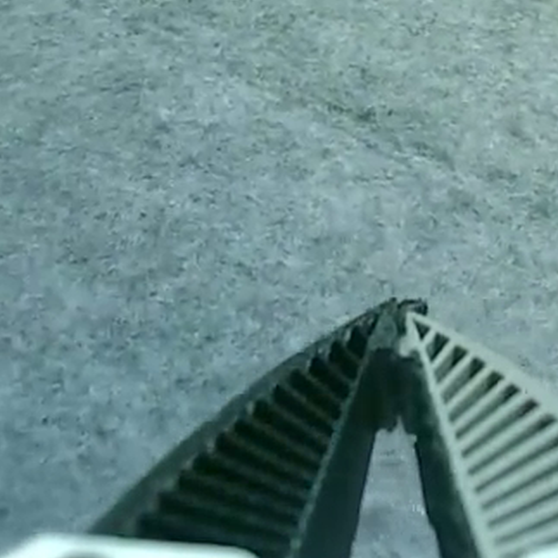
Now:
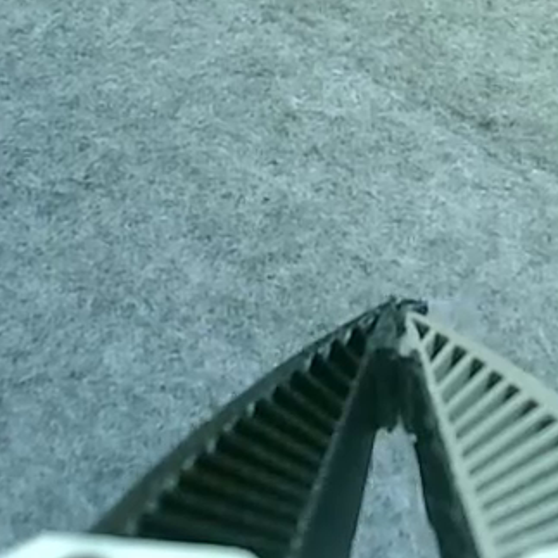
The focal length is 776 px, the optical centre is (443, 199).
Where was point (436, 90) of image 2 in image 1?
[310, 87]
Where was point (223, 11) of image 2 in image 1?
[84, 27]
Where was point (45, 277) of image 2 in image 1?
out of view
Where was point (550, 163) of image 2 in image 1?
[430, 148]
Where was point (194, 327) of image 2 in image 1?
[75, 354]
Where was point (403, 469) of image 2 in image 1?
hidden
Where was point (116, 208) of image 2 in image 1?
out of view
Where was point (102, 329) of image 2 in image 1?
out of view
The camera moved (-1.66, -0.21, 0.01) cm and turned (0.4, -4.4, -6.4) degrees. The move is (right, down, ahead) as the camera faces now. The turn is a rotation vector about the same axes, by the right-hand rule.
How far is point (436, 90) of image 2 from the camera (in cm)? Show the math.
Same point in image 1: (310, 87)
Lens distortion: small
Corrected for the turn = (310, 87) rotated by (-0.4, 4.4, 6.4) degrees = (383, 83)
Parallax in x = 383 - 436 = -53 px
Pixels from centre = 383 - 443 = -60 px
Depth = (focal length * move right - pixels from centre * move ahead) / parallax = (776 * (-1.66) - (-60) * 0.01) / (-53) = (-1288.16 - (-0.6)) / (-53) = -1287.56 / (-53) = 24.3 cm
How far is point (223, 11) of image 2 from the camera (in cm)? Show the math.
Same point in image 1: (84, 27)
Lens distortion: small
Corrected for the turn = (84, 27) rotated by (-0.4, 4.4, 6.4) degrees = (175, 3)
Parallax in x = 175 - 223 = -48 px
Pixels from centre = 175 - 443 = -268 px
Depth = (focal length * move right - pixels from centre * move ahead) / parallax = (776 * (-1.66) - (-268) * 0.01) / (-48) = (-1288.16 - (-2.68)) / (-48) = -1285.48 / (-48) = 26.8 cm
